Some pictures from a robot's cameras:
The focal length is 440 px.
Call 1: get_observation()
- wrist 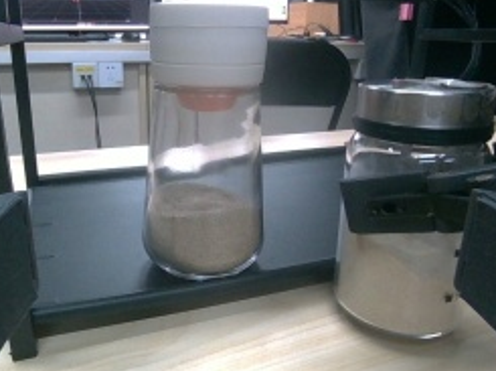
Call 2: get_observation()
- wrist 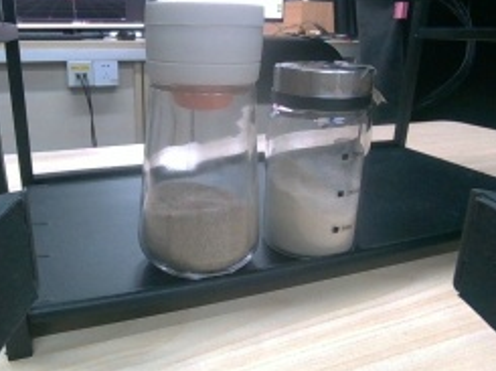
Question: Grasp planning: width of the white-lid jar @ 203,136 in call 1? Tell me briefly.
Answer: Something like 2.5 in.

